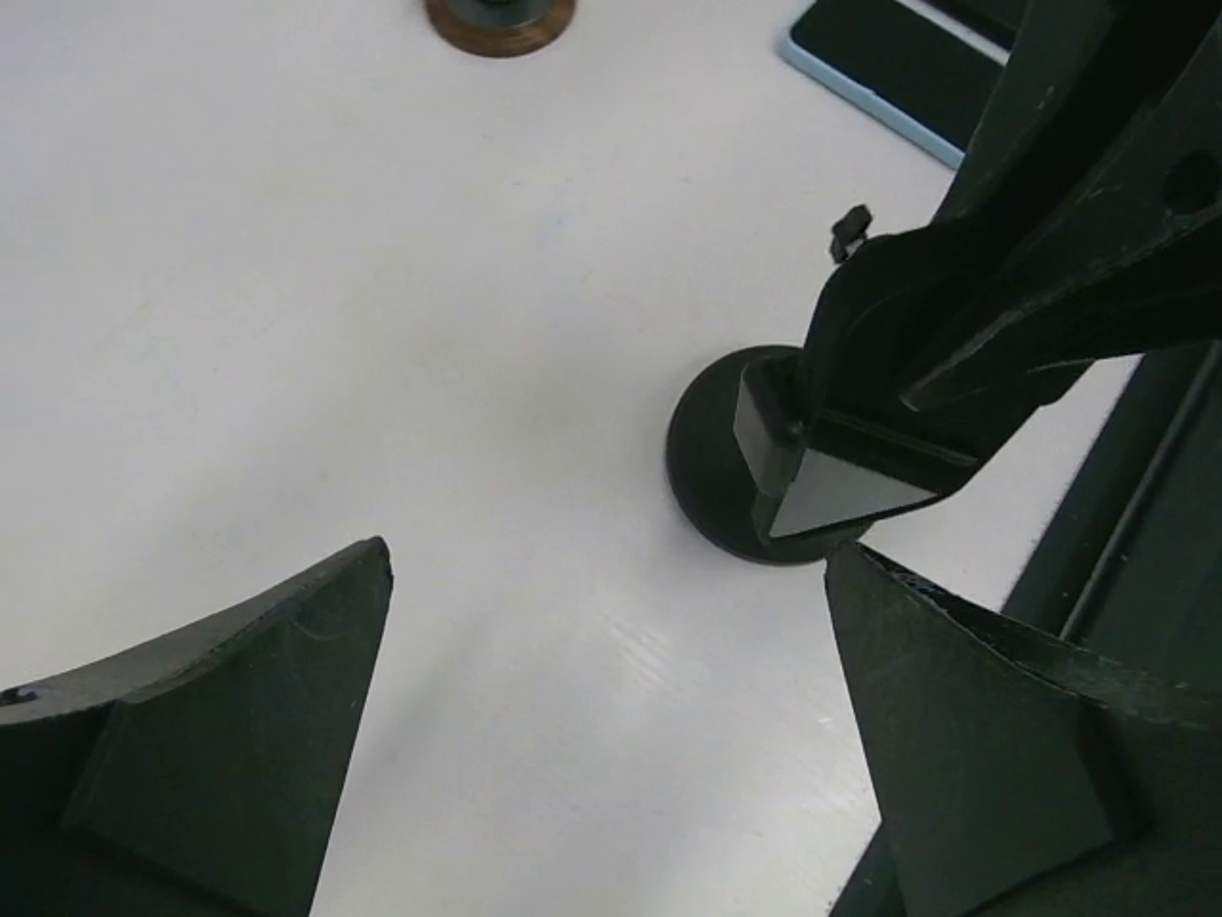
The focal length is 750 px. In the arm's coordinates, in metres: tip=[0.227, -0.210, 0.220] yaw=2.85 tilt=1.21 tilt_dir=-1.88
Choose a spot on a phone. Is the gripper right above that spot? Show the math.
Phone: at (875, 52)
Going straight down, the gripper lands at: (591, 652)
Error right in the image ≈ 0.166 m
Error up in the image ≈ 0.348 m
Image right, in the arm's axes = (cos(yaw), sin(yaw)) = (cos(2.85), sin(2.85)) = (-0.958, 0.287)
Image up, in the arm's axes = (-sin(yaw), cos(yaw)) = (-0.287, -0.958)
Move = error right × image right + error up × image up = 0.166 × (-0.958, 0.287) + 0.348 × (-0.287, -0.958) = (-0.259, -0.286) m
New position = tip + move = (0.227, -0.210) + (-0.259, -0.286) = (-0.032, -0.496) m
Length of the move = √((-0.259)² + (-0.286)²) = 0.386 m
Lined up (within 0.02 m)? 0.386 ≥ 0.02, so no
